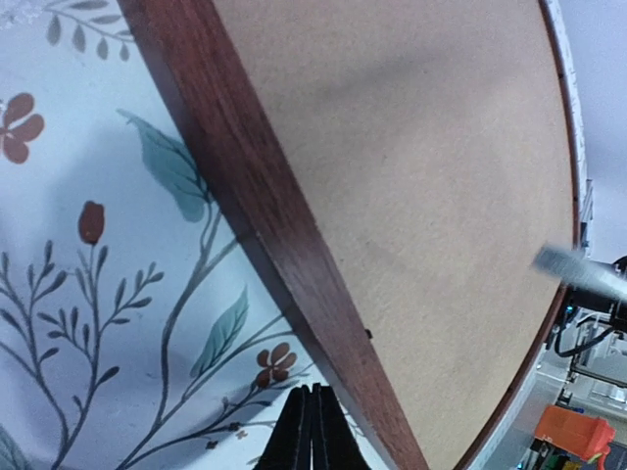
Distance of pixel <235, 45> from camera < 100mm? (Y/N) Y
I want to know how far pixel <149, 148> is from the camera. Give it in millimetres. 69
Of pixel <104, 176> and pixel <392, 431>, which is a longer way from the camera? pixel <392, 431>
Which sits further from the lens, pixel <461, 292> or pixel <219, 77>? pixel <461, 292>
